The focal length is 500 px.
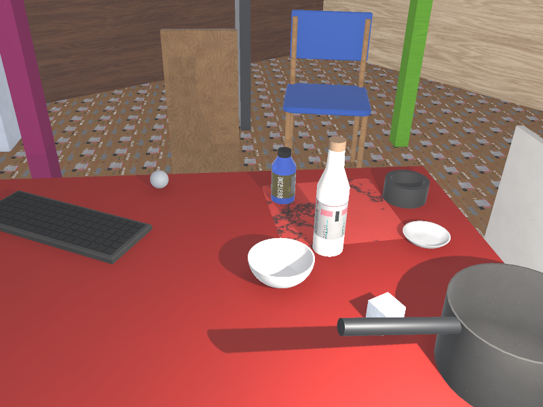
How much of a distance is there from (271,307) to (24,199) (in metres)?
0.627

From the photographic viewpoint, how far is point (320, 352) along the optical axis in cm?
75.0

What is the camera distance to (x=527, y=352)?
2.469ft

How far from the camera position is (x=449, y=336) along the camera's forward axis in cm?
68.1

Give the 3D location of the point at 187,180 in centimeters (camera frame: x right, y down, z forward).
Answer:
(-20.6, -5.7, 121.9)

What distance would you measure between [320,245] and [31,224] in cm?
58.3

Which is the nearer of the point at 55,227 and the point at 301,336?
the point at 301,336

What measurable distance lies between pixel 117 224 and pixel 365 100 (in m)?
1.838

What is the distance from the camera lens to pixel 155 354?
29.15 inches

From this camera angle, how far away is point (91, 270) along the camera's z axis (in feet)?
2.976

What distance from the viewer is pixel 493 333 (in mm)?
785

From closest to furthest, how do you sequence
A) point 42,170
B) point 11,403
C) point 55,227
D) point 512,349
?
point 11,403 → point 512,349 → point 55,227 → point 42,170

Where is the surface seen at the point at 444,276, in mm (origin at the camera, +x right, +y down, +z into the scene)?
(319, 134, 913)

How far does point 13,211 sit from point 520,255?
1228 millimetres

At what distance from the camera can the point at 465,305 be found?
790mm

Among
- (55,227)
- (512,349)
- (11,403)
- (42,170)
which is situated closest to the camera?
(11,403)

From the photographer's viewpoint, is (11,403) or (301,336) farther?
(301,336)

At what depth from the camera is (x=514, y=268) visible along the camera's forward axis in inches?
29.80

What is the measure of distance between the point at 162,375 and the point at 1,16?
1.505 metres

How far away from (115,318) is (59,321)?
0.087 metres

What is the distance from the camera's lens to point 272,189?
112.4 centimetres

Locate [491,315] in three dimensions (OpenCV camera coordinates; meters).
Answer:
(0.357, 0.182, 0.805)
